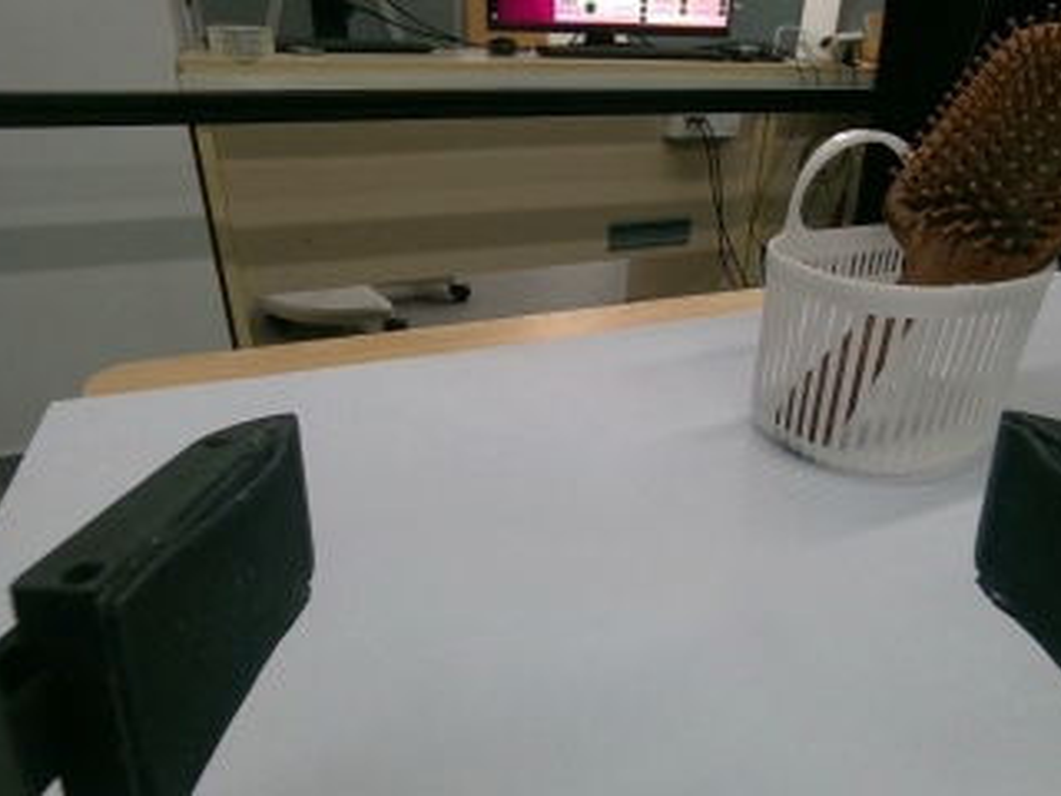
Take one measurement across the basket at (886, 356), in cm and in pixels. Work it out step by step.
Actual size ~ 12.4 cm
Edge pixels: (769, 266), (1020, 360)
Size in pixels = sqrt((1020 - 769)**2 + (360 - 266)**2) = 268 px
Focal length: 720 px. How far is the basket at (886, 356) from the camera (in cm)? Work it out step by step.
Depth = focal length * actual size / size in pixels = 720 * 12.4 / 268 = 33.3 cm
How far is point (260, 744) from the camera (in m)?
0.202
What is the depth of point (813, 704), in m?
0.220
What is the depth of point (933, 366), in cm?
31.5
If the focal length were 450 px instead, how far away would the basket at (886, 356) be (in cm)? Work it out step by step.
Depth = focal length * actual size / size in pixels = 450 * 12.4 / 268 = 20.8 cm
